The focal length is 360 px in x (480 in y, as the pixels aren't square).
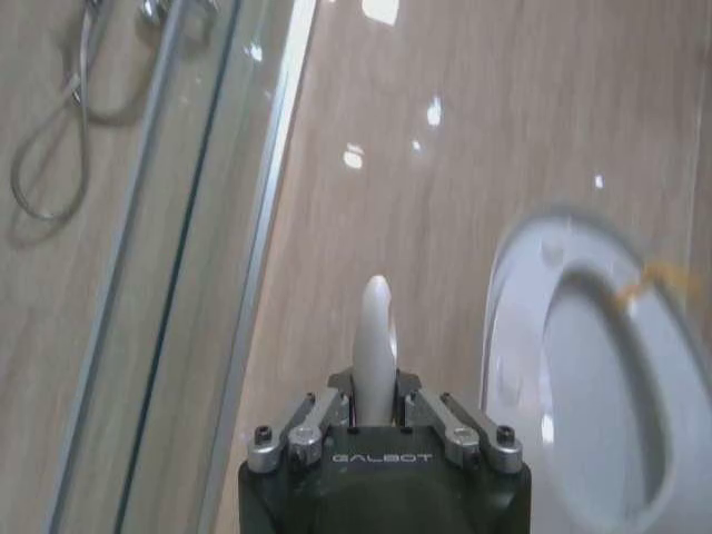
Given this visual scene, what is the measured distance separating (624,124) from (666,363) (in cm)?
61.8

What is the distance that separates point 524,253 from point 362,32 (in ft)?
2.019

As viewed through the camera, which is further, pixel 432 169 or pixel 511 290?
pixel 432 169

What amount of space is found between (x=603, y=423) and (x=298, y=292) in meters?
0.616

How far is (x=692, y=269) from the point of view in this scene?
3.083 ft

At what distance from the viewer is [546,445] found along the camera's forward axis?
1.701 ft

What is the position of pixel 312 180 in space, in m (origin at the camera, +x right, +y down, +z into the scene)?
(-0.110, -0.166, 0.885)

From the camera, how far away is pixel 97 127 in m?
0.821

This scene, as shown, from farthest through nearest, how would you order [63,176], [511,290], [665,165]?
[665,165] → [63,176] → [511,290]

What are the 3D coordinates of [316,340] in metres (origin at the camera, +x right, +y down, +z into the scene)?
(-0.092, 0.118, 0.823)

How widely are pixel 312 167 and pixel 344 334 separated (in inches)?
12.43

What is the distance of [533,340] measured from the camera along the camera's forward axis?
1.860ft

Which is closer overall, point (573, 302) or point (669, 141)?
point (573, 302)

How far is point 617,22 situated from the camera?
3.290ft

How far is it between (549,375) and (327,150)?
0.610 m

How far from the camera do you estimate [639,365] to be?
1.923 feet

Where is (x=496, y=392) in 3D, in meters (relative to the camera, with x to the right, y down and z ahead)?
(0.203, 0.131, 0.525)

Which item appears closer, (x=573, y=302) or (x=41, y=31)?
(x=573, y=302)

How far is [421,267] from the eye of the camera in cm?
88.0

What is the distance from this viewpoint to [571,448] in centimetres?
57.7

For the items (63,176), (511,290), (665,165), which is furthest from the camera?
(665,165)

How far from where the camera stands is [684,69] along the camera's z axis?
1.001 meters

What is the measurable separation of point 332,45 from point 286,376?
0.639m
